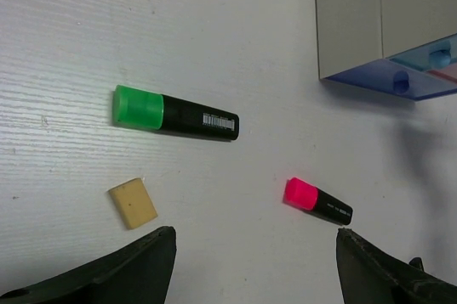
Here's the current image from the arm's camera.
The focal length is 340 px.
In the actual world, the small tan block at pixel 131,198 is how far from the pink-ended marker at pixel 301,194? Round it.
Best guess: 17cm.

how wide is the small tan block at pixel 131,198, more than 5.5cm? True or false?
False

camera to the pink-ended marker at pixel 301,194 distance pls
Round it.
Approximately 34cm.

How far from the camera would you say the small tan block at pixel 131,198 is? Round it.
I'd say 24cm.

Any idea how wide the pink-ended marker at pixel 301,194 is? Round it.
I'd say 3cm.

